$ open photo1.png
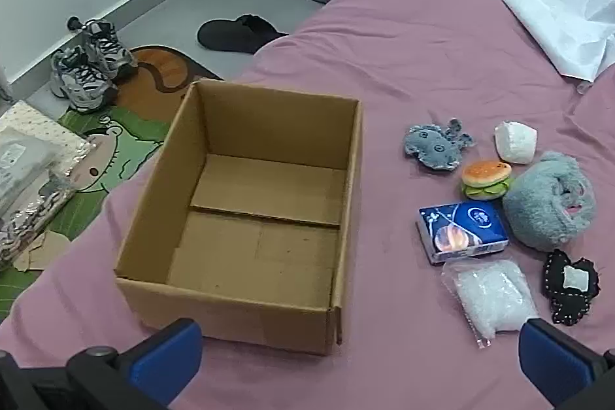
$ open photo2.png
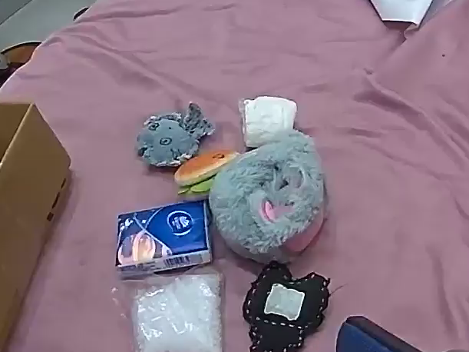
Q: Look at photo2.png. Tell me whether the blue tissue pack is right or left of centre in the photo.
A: left
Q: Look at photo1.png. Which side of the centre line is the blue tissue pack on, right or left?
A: right
